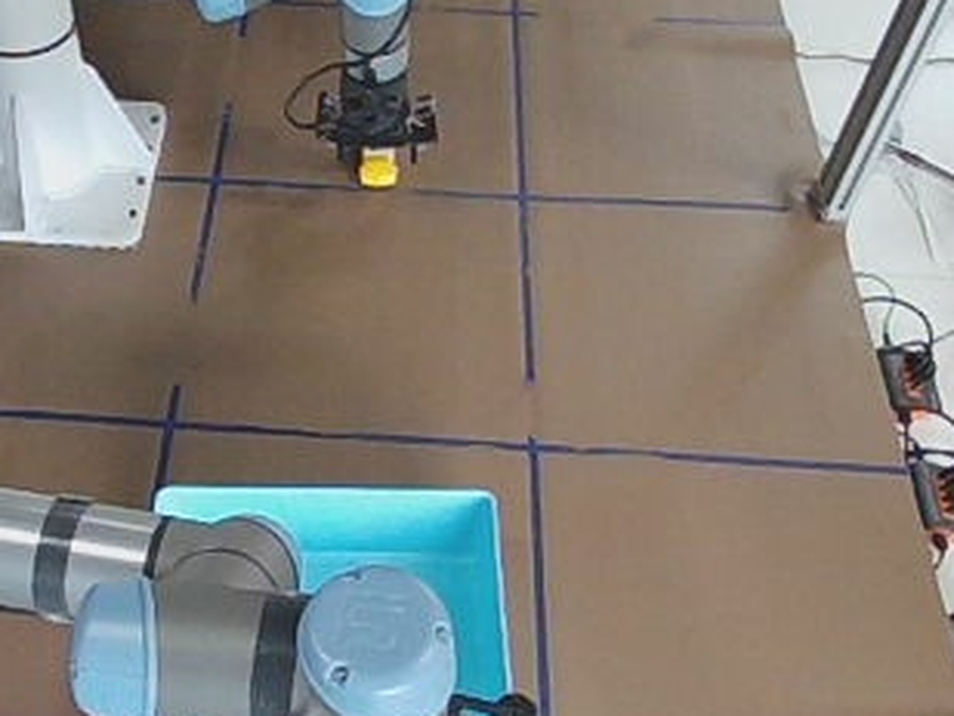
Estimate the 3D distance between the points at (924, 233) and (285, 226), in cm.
89.3
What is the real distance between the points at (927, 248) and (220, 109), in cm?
99.0
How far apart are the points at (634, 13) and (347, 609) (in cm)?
143.9
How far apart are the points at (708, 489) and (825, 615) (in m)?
0.17
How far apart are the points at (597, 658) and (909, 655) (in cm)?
29.9
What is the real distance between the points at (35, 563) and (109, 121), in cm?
87.0
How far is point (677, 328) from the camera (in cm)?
133.8
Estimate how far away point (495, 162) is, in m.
1.50
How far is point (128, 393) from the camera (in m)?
1.28
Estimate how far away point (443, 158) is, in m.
1.51
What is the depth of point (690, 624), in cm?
111.8
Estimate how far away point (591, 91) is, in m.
1.59
